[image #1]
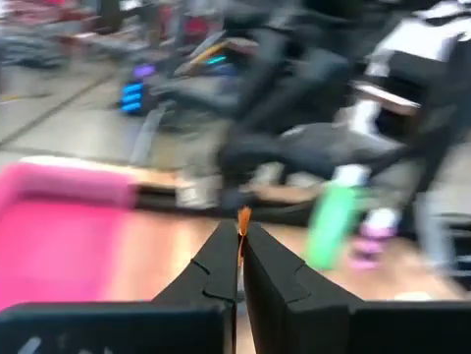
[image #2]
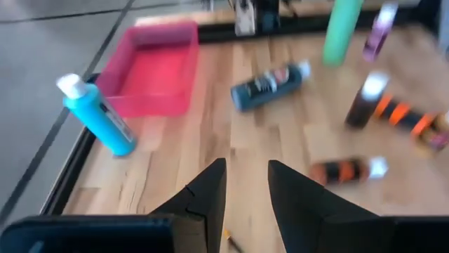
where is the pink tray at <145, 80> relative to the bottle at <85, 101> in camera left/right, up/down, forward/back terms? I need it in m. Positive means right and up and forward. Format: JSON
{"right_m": 0.005, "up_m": 0.077, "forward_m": 0.224}
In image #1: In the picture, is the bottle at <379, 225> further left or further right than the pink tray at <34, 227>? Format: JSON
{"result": "right"}
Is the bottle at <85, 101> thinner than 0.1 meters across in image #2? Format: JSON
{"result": true}
